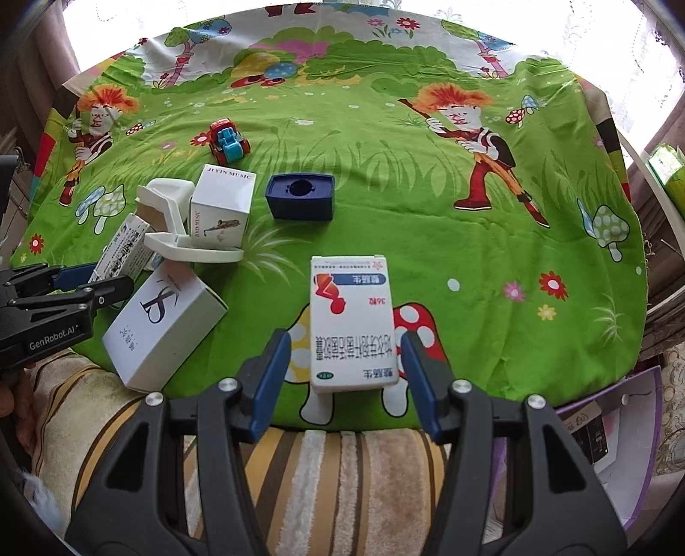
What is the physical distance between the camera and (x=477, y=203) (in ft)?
0.72

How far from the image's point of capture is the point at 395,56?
336mm

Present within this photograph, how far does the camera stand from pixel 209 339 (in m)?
0.15

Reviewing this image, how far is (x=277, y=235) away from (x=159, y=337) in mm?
112

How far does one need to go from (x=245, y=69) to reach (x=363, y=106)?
9.76 inches

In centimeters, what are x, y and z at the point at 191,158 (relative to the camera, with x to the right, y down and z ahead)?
(-17.4, -12.0, 24.0)

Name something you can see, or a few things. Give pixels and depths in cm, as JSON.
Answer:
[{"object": "pill carton", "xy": [351, 324], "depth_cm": 12.2}, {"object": "cube-shaped music carton", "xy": [220, 205], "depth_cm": 14.7}, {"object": "brown-and-cream striped cushion", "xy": [321, 470], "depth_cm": 9.1}]

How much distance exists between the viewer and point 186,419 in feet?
0.20

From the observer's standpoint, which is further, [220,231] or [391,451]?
[220,231]

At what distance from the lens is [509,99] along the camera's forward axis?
0.916ft

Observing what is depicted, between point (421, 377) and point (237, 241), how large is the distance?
14.9cm

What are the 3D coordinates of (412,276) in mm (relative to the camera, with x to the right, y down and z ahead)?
(46, 7, 181)

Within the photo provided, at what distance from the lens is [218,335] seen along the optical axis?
15.4 cm

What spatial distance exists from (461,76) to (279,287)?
0.43 meters

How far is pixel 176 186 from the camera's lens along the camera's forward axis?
0.602ft

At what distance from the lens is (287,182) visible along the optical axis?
0.19 metres

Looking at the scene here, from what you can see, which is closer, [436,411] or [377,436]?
[436,411]

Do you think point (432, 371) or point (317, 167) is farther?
point (317, 167)
